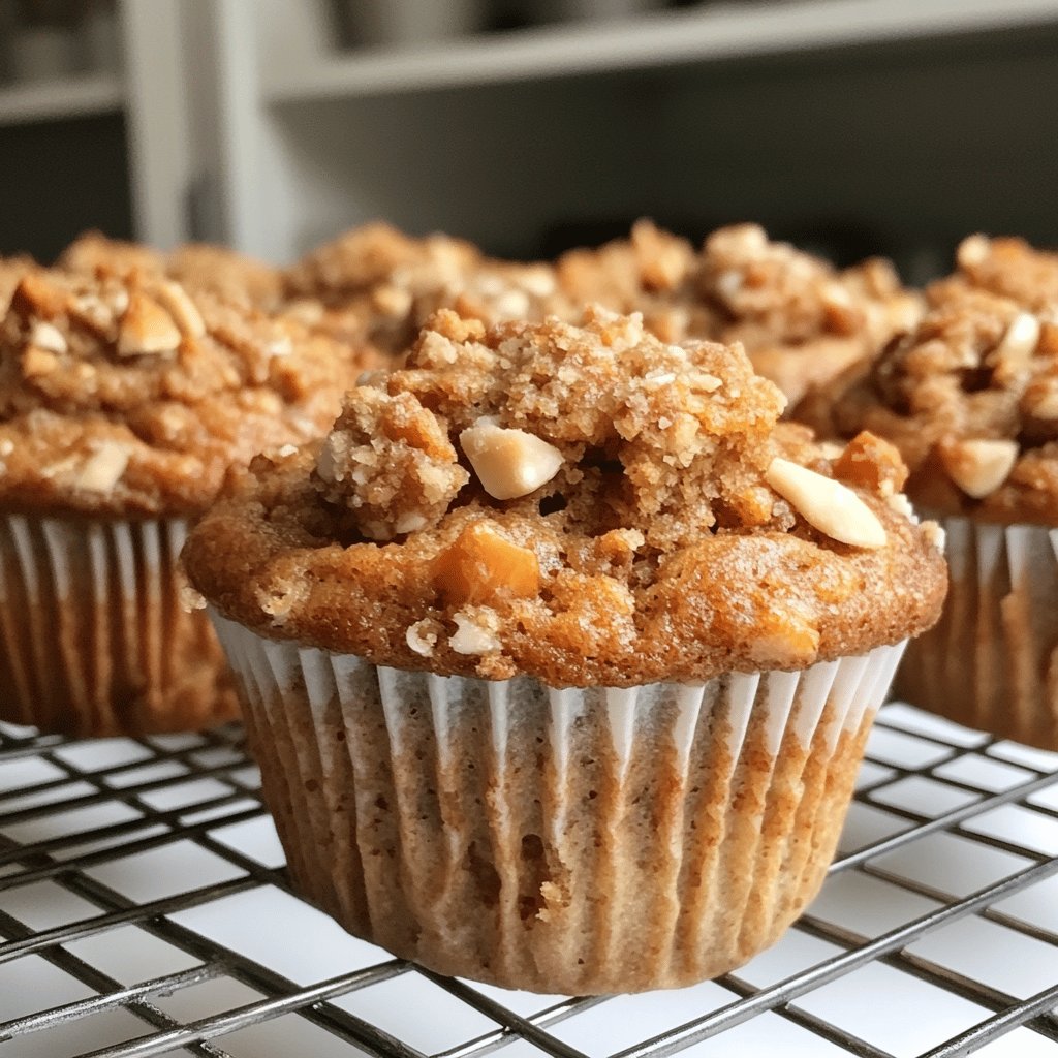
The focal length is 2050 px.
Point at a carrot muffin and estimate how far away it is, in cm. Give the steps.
Location: (565, 649)
Opposite edges: (237, 680), (935, 612)
Apparent size = sqrt((935 - 237)^2 + (680 - 612)^2) = 701 px
True size: about 6.8 cm
Distance = focal length * true size / apparent size = 2050 * 6.8 / 701 = 19.9 cm
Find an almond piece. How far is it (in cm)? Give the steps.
Location: (827, 504)
Opposite edges: (768, 467), (884, 543)
Apparent size = sqrt((884 - 768)^2 + (543 - 467)^2) = 139 px
True size: about 1.4 cm
Distance = focal length * true size / apparent size = 2050 * 1.4 / 139 = 20.6 cm
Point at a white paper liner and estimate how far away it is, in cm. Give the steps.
Location: (556, 807)
Opposite edges: (265, 786), (836, 823)
Apparent size = sqrt((836 - 265)^2 + (823 - 786)^2) = 572 px
True size: about 5.6 cm
Distance = focal length * true size / apparent size = 2050 * 5.6 / 572 = 20.1 cm
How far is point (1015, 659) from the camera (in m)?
0.245
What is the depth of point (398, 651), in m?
0.187
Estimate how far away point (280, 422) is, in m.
0.255
